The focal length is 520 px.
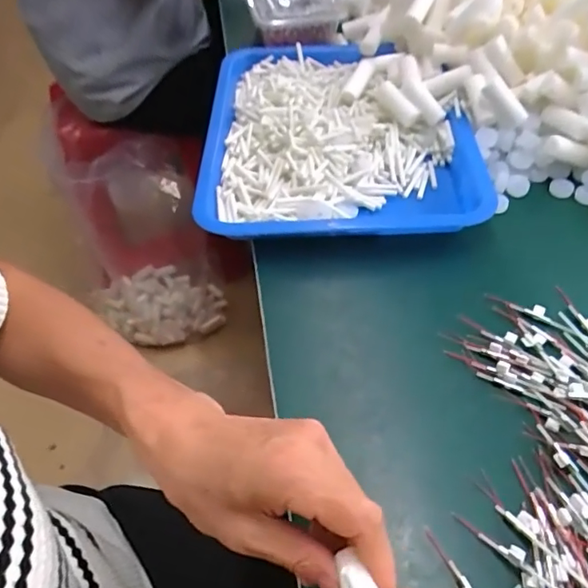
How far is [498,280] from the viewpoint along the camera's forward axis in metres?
0.417

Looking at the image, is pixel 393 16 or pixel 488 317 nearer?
pixel 488 317

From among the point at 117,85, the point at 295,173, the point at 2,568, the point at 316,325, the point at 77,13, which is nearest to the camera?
the point at 2,568

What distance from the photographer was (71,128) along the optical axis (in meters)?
1.064

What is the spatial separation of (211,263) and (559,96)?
92.8cm

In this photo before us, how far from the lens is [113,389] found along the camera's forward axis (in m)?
0.301

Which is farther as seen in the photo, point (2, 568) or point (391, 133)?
point (391, 133)

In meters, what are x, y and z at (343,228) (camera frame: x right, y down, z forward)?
(0.043, -0.055, 0.442)

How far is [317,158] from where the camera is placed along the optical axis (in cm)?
50.0

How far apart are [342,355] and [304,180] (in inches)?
6.83

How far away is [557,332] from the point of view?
1.260 ft

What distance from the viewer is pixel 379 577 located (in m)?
0.235

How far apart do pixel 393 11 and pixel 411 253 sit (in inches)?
13.15

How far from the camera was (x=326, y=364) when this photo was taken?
1.273 feet

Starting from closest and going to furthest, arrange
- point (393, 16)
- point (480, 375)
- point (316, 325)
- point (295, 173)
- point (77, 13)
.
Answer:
point (480, 375)
point (316, 325)
point (295, 173)
point (393, 16)
point (77, 13)

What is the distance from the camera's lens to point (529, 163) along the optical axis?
0.495 m

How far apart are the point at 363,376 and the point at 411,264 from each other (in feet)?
0.393

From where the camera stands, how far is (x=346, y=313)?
0.417 meters

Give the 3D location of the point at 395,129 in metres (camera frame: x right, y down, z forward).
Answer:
(0.104, -0.167, 0.524)

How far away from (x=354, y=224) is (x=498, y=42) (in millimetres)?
249

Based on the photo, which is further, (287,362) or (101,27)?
(101,27)

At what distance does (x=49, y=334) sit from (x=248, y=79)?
396 mm

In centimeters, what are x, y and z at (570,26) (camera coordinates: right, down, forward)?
(26.1, -25.2, 47.7)
